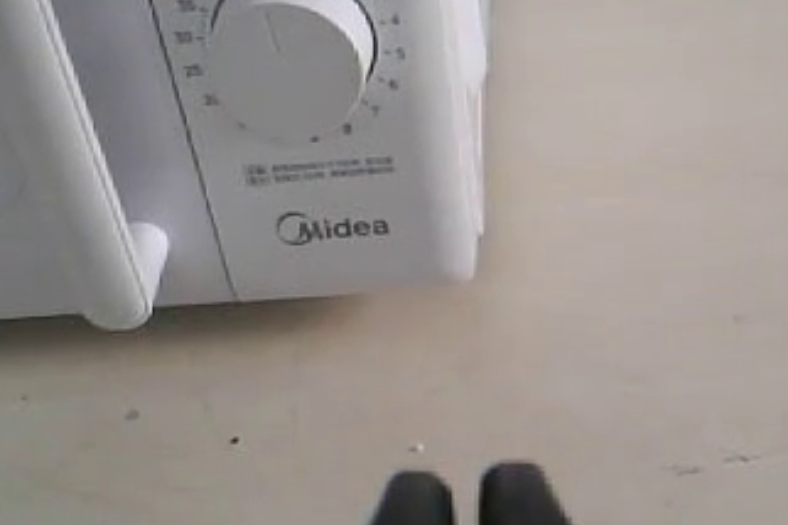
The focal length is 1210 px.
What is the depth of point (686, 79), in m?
0.527
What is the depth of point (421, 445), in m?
0.369
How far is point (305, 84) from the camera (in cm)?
33.4
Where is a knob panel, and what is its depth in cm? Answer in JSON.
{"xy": [285, 52], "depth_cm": 32.8}
